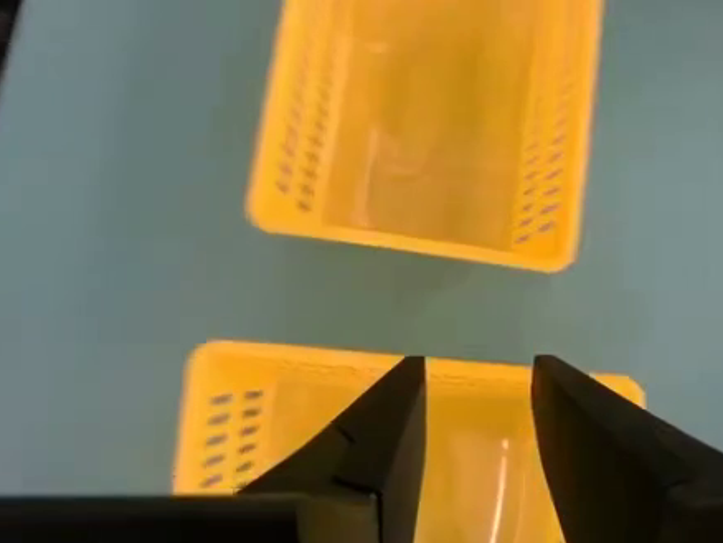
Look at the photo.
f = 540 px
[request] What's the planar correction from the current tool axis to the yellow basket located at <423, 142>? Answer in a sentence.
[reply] The end effector points straight at the yellow basket located at <423, 142> after shifting 1.8 cm to the left and 3.5 cm up.
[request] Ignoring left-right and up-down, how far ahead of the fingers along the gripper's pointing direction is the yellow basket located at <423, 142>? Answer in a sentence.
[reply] Ignoring sideways offset, the yellow basket located at <423, 142> is ahead of the fingertips along the gripper's pointing direction by 15.6 cm.
